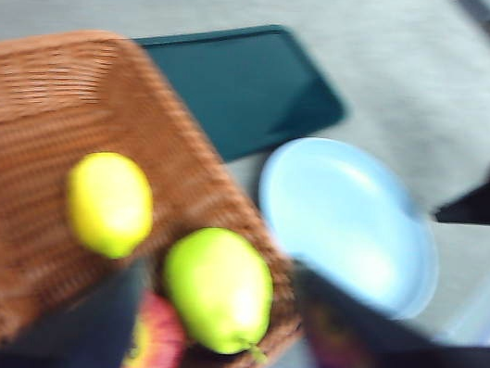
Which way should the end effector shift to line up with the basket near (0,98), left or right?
Left
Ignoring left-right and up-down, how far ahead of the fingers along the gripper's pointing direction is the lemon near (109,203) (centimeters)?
15.1 centimeters
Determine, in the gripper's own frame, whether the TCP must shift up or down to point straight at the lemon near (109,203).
Down
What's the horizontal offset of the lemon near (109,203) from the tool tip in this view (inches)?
Left: 3.0 inches
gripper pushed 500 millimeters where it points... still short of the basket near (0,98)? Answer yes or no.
No
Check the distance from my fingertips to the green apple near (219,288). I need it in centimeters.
14.3 centimeters
